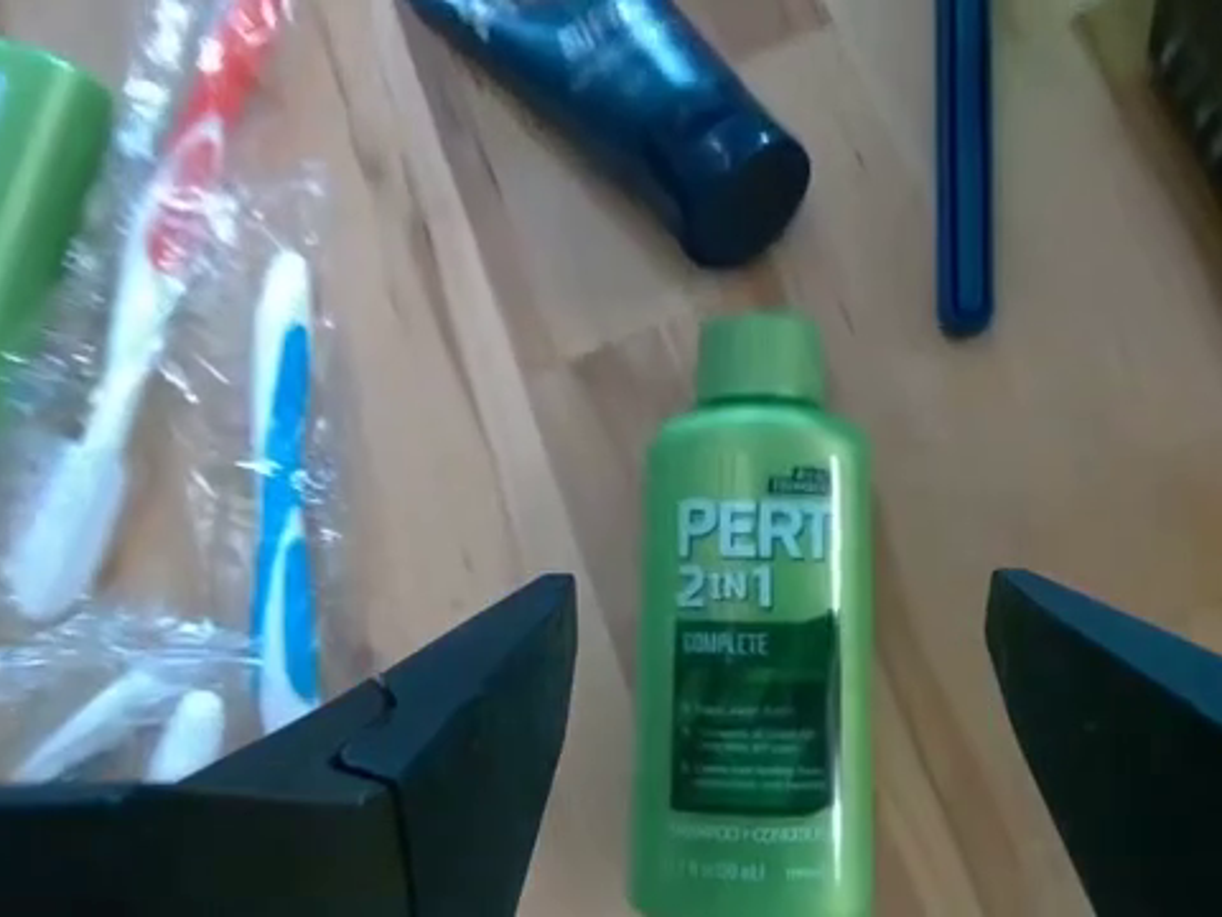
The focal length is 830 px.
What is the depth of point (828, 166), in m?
0.16
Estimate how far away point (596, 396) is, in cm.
15.8
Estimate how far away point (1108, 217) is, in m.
0.16
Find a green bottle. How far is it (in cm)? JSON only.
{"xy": [749, 839], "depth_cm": 11.7}
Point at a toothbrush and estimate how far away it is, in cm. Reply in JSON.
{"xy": [281, 393], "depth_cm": 15.7}
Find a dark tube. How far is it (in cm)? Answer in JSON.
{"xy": [604, 62], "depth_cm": 14.9}
